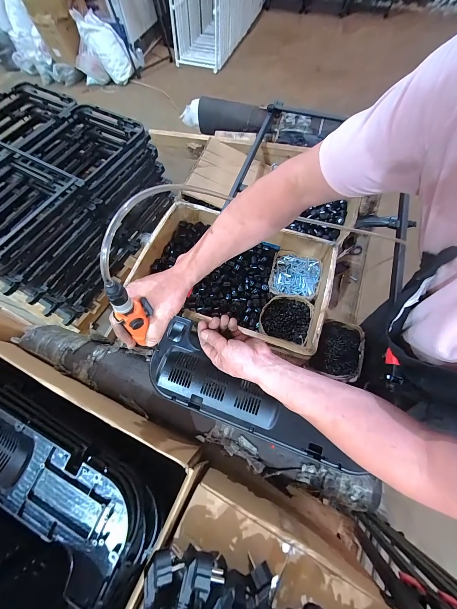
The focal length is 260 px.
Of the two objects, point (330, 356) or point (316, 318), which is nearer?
point (316, 318)

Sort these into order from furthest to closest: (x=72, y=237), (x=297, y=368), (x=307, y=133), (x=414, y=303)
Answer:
(x=72, y=237), (x=307, y=133), (x=297, y=368), (x=414, y=303)

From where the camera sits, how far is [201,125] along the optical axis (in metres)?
1.08

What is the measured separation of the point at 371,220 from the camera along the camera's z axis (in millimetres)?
948

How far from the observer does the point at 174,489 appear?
499 millimetres

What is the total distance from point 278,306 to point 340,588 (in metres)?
0.55

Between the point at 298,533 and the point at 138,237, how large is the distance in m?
1.58

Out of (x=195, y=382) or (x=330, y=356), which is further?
(x=330, y=356)

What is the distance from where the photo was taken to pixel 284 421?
497 mm

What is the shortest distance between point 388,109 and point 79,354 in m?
0.70

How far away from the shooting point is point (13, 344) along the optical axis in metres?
0.61

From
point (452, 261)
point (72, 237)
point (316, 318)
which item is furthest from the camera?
point (72, 237)

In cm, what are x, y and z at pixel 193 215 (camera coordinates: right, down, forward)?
(-11.7, -29.9, 83.1)

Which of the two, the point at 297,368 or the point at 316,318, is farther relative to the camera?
the point at 316,318

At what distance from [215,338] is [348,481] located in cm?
36.5

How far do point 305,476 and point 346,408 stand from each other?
219 mm

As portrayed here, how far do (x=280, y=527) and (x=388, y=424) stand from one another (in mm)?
252

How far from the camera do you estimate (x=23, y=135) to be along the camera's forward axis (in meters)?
1.75

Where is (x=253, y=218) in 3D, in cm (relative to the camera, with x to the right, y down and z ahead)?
(4.0, -13.7, 39.5)

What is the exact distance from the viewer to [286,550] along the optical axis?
1.394 ft

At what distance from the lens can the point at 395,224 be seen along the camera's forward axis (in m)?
0.70

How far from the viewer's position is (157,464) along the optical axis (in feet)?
1.69

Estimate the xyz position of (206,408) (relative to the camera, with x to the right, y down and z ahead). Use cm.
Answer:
(-4.4, 19.8, 50.8)
